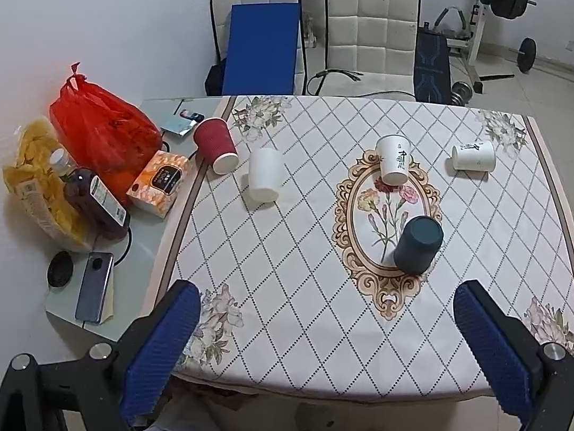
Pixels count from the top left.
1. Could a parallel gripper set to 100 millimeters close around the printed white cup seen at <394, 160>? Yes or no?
yes
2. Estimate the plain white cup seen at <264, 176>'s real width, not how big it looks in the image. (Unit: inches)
3.0 inches
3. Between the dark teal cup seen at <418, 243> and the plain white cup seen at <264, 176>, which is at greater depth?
The more distant is the plain white cup.
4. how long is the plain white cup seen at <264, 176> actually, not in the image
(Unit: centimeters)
I make the plain white cup seen at <264, 176> about 10.9 centimeters.
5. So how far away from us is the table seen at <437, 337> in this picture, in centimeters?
It's 47.5 centimeters away.
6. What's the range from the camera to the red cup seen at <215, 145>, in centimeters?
Approximately 65.9 centimeters.
